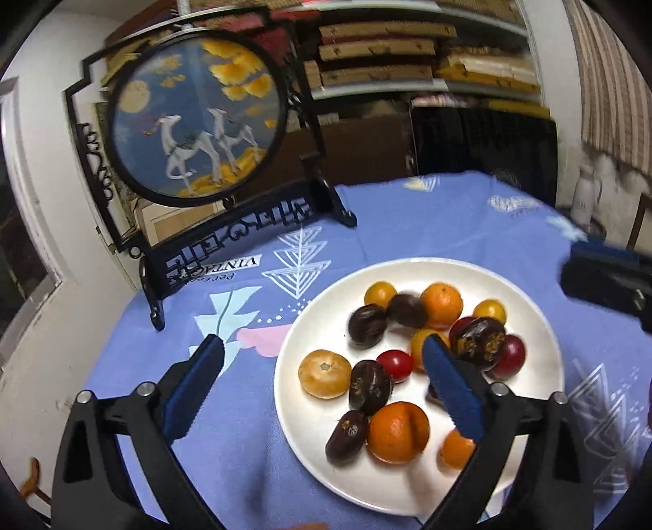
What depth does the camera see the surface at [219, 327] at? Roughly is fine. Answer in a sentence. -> The camera is separated from the surface at [219, 327] by 30cm.
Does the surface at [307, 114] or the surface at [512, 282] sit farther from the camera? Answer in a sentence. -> Checking the surface at [307, 114] against the surface at [512, 282], the farther from the camera turns out to be the surface at [307, 114].
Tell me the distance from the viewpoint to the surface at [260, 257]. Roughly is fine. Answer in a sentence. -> In camera coordinates, the surface at [260, 257] has a depth of 42cm.
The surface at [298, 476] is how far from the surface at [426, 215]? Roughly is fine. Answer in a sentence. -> Between the surface at [426, 215] and the surface at [298, 476], the distance is 44cm.
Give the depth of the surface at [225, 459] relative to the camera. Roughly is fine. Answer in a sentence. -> The surface at [225, 459] appears at a camera distance of 16cm.
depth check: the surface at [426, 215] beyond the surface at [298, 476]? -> Yes
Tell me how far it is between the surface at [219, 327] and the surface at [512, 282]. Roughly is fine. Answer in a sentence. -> A straight line from the surface at [219, 327] to the surface at [512, 282] would be 38cm long.
